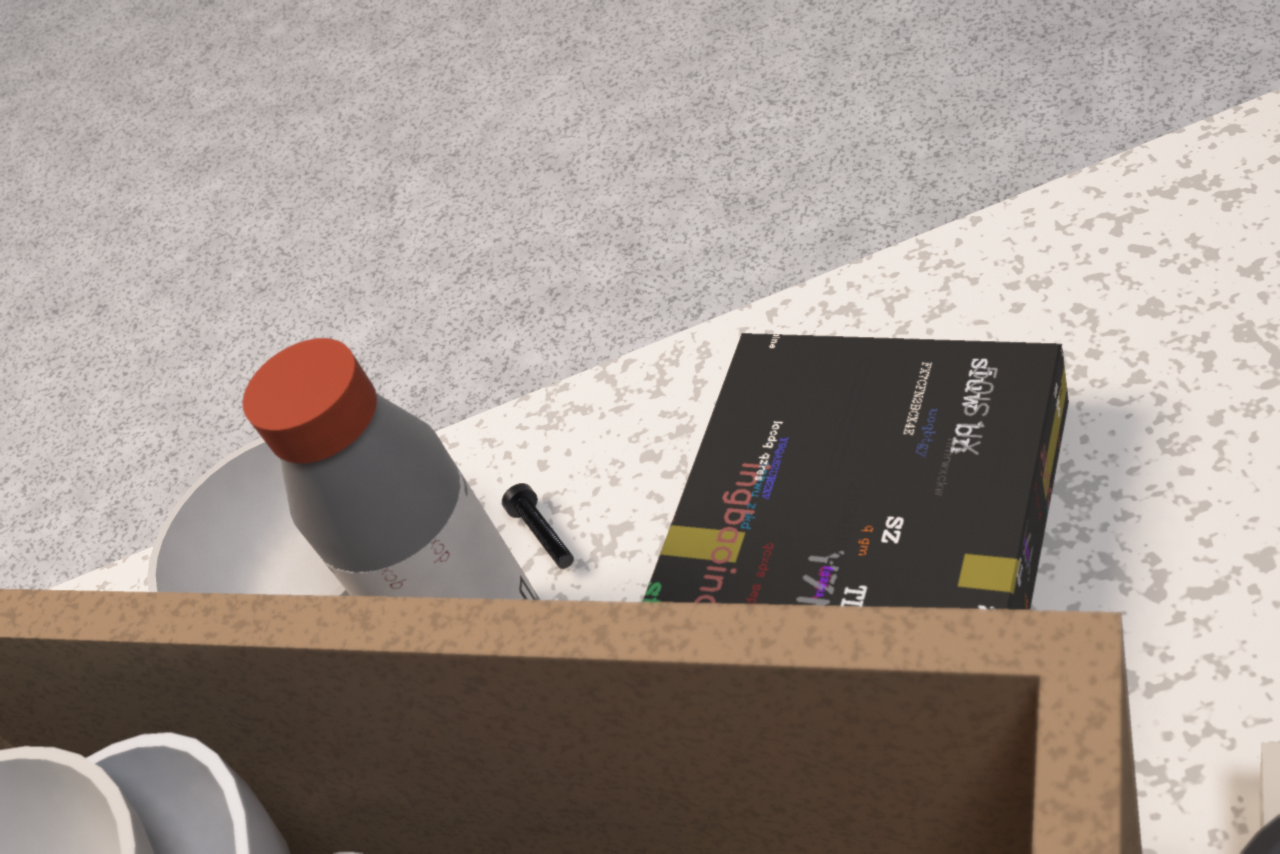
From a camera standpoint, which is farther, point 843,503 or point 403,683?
point 843,503

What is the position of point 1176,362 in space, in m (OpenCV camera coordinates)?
(0.162, -0.020, 0.424)

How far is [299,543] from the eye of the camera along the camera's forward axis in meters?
0.480

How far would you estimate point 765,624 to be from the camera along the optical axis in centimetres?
26.3

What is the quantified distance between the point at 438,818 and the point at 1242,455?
0.797 feet

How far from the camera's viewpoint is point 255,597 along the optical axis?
30.7 centimetres

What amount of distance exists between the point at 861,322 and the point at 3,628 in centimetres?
28.0

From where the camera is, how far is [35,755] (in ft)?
1.009

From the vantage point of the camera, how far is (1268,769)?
31.1cm

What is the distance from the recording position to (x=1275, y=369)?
1.352ft

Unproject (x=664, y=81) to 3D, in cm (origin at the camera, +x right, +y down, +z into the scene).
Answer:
(3.5, -48.9, 198.2)

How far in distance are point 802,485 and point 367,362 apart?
1.433 metres

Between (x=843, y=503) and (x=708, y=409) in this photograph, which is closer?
(x=843, y=503)

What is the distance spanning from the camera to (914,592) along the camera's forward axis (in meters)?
0.366

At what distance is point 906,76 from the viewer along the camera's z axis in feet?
5.989

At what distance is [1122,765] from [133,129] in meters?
2.385

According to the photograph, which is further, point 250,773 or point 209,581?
point 209,581
